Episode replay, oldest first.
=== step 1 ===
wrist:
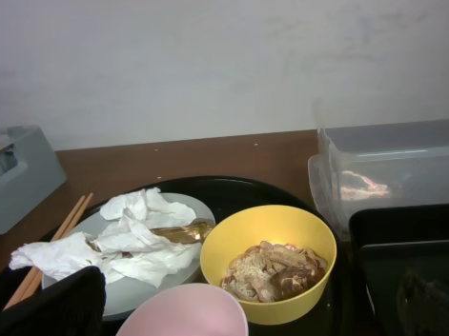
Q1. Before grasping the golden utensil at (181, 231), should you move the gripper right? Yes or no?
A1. No.

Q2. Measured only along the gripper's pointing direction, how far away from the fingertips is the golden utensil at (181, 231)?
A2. 7.6 in.

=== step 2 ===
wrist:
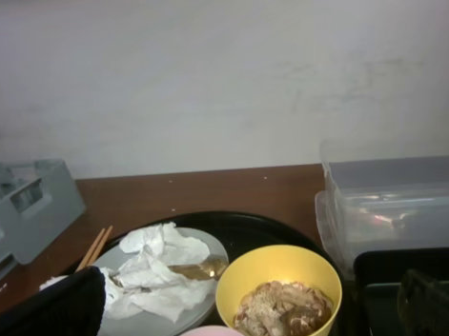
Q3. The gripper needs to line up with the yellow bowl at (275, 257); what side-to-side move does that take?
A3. 1.1 in right.

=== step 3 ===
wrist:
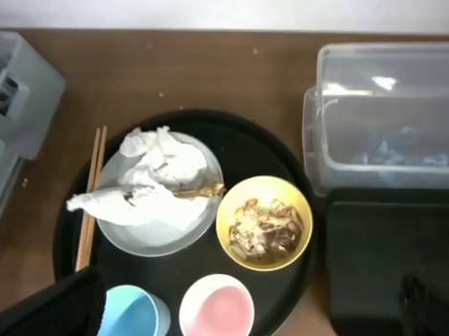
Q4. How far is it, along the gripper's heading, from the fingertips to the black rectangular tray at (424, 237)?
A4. 10.7 in.

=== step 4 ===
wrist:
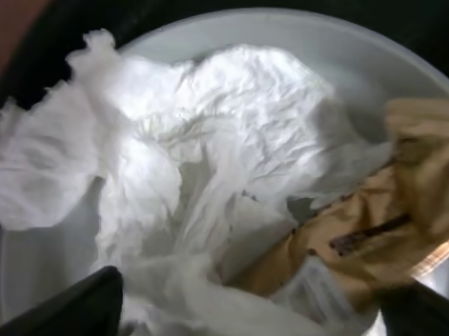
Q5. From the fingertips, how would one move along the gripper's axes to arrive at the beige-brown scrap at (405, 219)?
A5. 1.8 in right; 0.9 in up; 0.1 in forward.

